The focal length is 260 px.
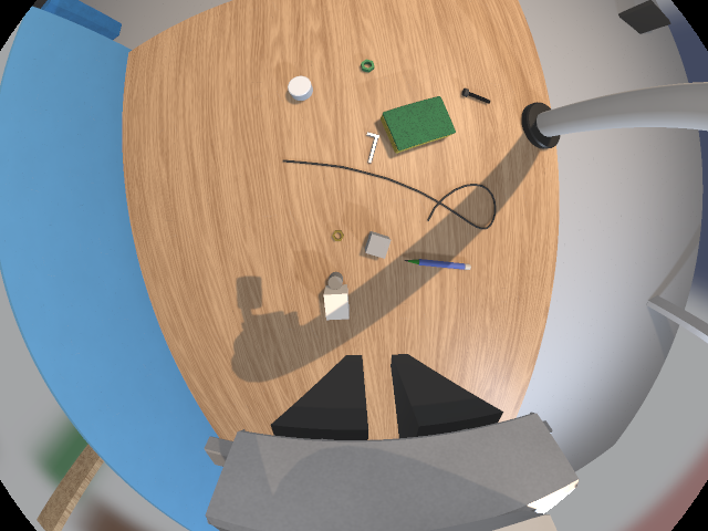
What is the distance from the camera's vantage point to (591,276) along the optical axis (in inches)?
44.35

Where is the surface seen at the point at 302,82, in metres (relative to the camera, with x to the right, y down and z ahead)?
(-0.076, -0.272, 0.310)

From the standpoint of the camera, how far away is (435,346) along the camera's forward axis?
466 mm

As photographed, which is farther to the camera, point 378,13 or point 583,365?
point 583,365

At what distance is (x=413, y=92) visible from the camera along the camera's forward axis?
33.8cm

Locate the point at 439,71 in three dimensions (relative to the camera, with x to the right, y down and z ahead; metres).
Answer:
(0.142, -0.321, 0.325)

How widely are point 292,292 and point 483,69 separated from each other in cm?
52.6

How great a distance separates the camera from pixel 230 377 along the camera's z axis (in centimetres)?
48.6

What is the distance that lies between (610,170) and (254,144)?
1.862 m

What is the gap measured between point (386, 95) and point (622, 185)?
5.979ft

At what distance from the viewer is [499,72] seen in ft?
1.045

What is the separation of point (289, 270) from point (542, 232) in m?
0.479

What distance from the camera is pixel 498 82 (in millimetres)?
325

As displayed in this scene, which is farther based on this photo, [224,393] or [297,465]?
[224,393]

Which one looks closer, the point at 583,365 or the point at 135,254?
the point at 135,254

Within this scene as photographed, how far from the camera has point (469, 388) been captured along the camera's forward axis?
0.505 metres

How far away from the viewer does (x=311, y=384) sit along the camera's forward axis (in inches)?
19.23
